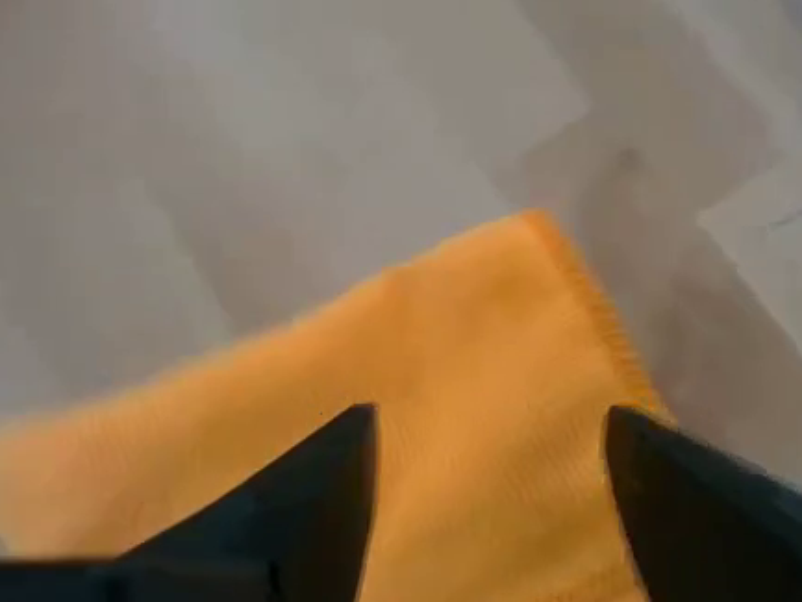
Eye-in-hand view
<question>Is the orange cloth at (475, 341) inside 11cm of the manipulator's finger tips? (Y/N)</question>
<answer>Y</answer>
